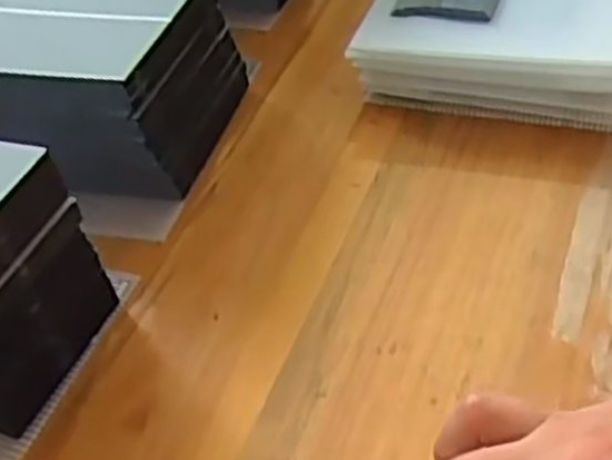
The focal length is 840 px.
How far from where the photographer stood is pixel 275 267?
1.485 feet

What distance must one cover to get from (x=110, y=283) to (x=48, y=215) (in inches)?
2.65

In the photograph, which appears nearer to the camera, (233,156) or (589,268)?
(589,268)

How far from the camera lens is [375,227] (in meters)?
0.454

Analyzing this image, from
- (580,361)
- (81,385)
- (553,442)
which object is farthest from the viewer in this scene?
(81,385)

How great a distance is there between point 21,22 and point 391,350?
0.284 m

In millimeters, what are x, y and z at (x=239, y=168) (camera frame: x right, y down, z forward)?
(-39, -37, 508)

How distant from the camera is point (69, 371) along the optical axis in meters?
0.433

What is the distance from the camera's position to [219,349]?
16.65 inches

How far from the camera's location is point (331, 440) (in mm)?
380

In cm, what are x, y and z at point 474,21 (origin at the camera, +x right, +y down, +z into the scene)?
(9.8, -12.1, 47.5)

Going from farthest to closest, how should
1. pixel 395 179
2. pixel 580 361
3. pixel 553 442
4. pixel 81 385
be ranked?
pixel 395 179 > pixel 81 385 > pixel 580 361 > pixel 553 442

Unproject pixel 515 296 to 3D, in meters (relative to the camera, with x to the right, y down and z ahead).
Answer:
(0.102, 0.033, 0.407)

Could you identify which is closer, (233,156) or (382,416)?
(382,416)

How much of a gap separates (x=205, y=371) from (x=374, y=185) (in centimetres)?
13.7

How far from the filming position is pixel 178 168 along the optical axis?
48.3 cm

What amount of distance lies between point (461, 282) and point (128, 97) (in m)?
0.193

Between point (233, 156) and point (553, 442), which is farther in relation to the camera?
point (233, 156)

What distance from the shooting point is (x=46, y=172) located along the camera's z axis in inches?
15.16

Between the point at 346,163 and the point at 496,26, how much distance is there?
0.120 m

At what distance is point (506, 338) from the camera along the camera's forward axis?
1.291 ft

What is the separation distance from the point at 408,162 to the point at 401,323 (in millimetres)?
110

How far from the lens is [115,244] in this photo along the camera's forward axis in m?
0.482
